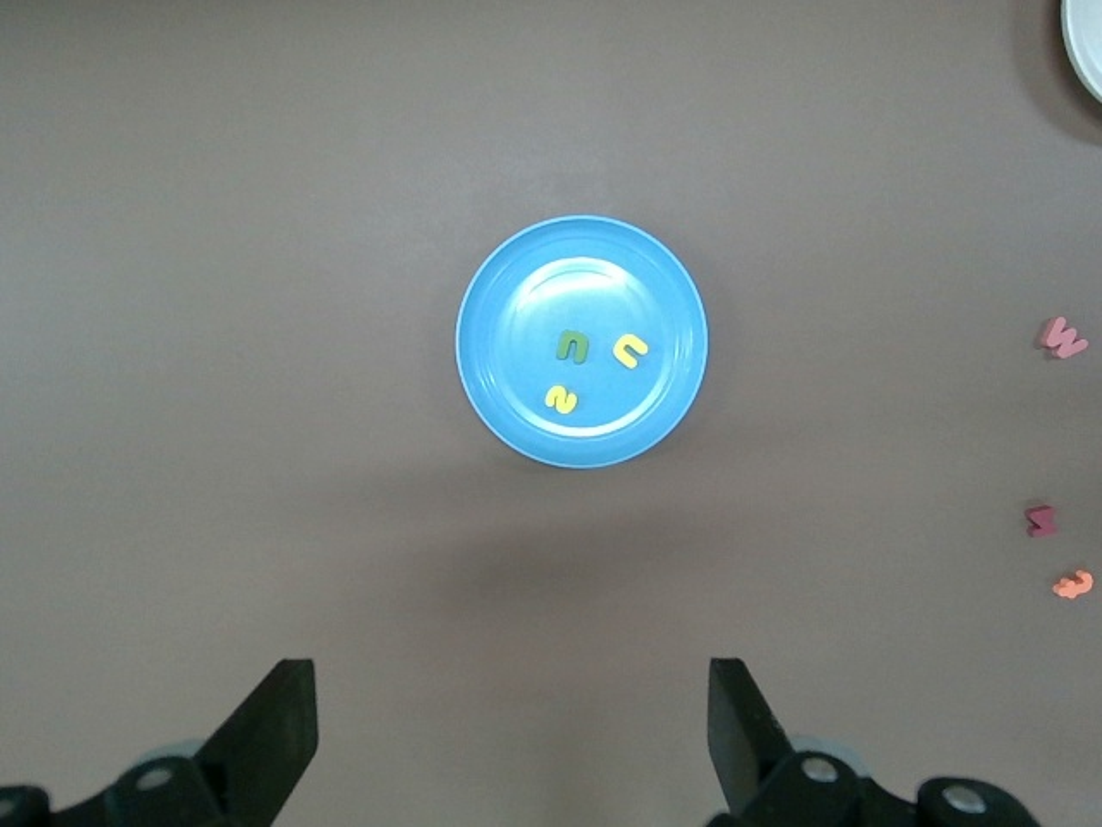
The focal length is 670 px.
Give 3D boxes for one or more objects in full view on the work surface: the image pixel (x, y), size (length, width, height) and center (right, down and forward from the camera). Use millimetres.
1. blue plate: [582, 340], [193, 192, 21], [24, -55, 538] mm

